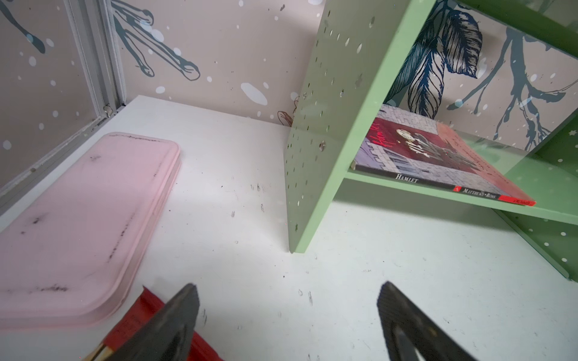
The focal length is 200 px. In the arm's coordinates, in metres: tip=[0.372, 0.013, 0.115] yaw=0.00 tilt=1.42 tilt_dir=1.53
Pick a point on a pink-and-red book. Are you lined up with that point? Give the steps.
Pink-and-red book: at (438, 156)
Spot straight below the gripper: below the picture
Offset right in the picture ≈ 0.153 m
Offset up in the picture ≈ 0.134 m
Picture right, in the arm's axes = (cos(yaw), sin(yaw)) = (cos(0.00), sin(0.00)) = (1.000, 0.000)
Picture up, in the arm's axes = (-sin(yaw), cos(yaw)) = (0.000, 1.000)
Move = offset right · picture right + offset up · picture up = 0.153 · (1.000, 0.000) + 0.134 · (0.000, 1.000) = (0.153, 0.134) m
Target = tip + move = (0.372, 0.013) + (0.153, 0.134) = (0.525, 0.147) m
Length of the move = √(0.153² + 0.134²) = 0.203 m
Lined up (within 0.02 m)? 0.203 ≥ 0.02, so no
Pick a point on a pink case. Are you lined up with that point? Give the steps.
Pink case: at (84, 219)
Spot straight below the gripper: below the picture
Offset right in the picture ≈ -0.157 m
Offset up in the picture ≈ 0.071 m
Picture right, in the arm's axes = (cos(yaw), sin(yaw)) = (cos(0.00), sin(0.00)) = (1.000, 0.000)
Picture up, in the arm's axes = (-sin(yaw), cos(yaw)) = (0.000, 1.000)
Move = offset right · picture right + offset up · picture up = -0.157 · (1.000, 0.000) + 0.071 · (0.000, 1.000) = (-0.157, 0.071) m
Target = tip + move = (0.372, 0.013) + (-0.157, 0.071) = (0.215, 0.084) m
Length of the move = √((-0.157)² + 0.071²) = 0.172 m
Lined up (within 0.02 m)? 0.172 ≥ 0.02, so no
